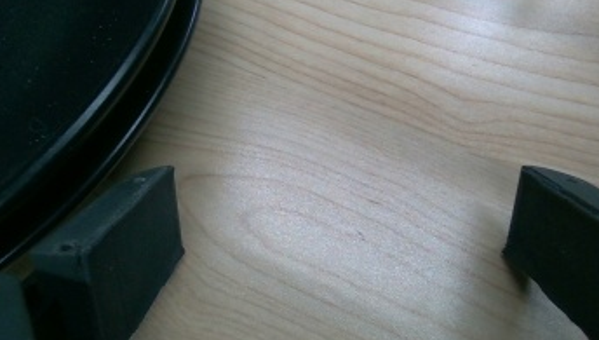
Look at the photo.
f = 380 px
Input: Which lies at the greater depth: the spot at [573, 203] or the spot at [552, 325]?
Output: The spot at [552, 325], it's more distant.
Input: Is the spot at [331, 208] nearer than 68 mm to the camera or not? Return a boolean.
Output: false
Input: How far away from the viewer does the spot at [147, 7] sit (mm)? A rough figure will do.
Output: Maybe 93 mm.
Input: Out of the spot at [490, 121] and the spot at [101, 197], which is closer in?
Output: Pretty sure it's the spot at [101, 197].
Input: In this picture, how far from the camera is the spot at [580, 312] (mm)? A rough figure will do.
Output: It's about 68 mm away.
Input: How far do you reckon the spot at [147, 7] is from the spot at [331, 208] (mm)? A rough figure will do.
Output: They're about 69 mm apart.
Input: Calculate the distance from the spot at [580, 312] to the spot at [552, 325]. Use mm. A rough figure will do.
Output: The distance is about 26 mm.
